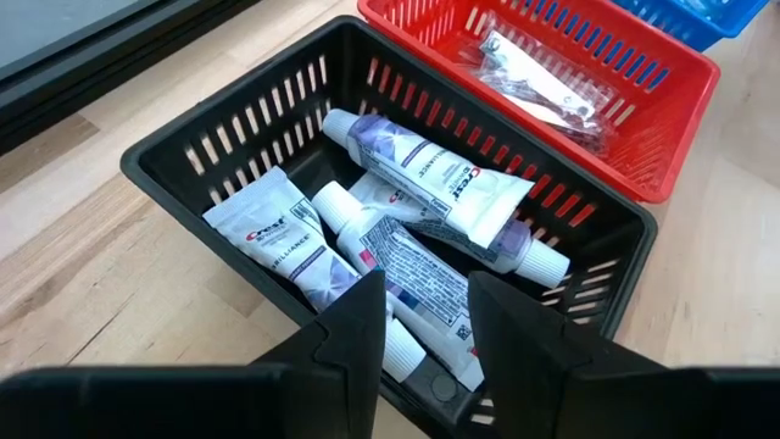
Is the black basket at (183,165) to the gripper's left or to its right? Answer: left
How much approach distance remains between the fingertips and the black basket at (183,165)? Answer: 1.5 inches
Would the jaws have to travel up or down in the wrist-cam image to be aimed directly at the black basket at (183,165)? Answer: up
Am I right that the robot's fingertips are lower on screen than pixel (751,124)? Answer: yes
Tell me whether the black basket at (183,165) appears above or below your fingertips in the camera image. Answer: above
